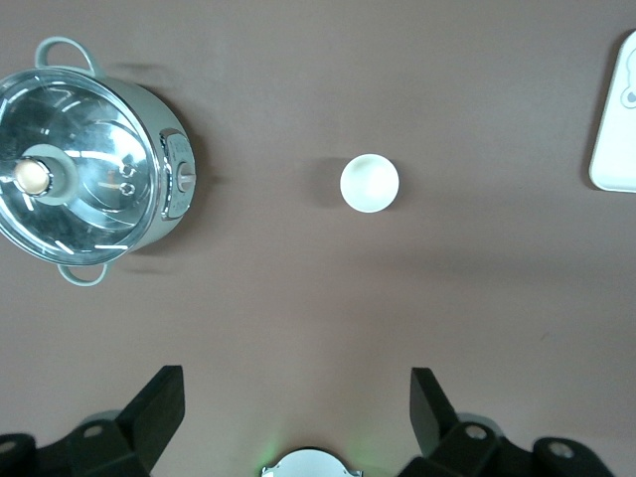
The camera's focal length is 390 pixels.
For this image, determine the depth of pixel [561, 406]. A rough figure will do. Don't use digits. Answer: Six hundred sixty-nine millimetres
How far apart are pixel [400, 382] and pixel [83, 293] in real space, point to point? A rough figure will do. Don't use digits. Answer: Five hundred seventy-two millimetres
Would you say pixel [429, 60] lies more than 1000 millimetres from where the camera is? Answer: No
